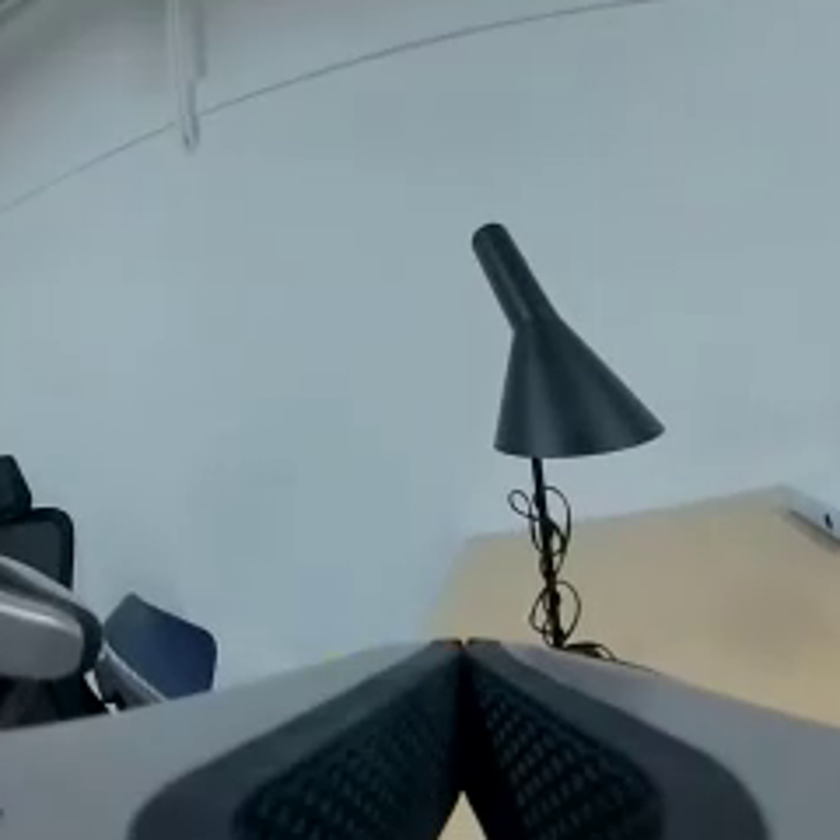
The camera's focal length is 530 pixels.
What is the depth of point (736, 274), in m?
1.254
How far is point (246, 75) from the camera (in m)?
1.456
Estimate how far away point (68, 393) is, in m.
1.535
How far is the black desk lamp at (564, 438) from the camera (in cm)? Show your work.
Actual size ≈ 13.4 cm
Edges: (495, 446), (658, 428)
Apparent size = √((658 − 495)² + (446 − 428)²) = 164 px
Distance = focal length × actual size / apparent size = 530 × 13.4 / 164 = 43.3 cm
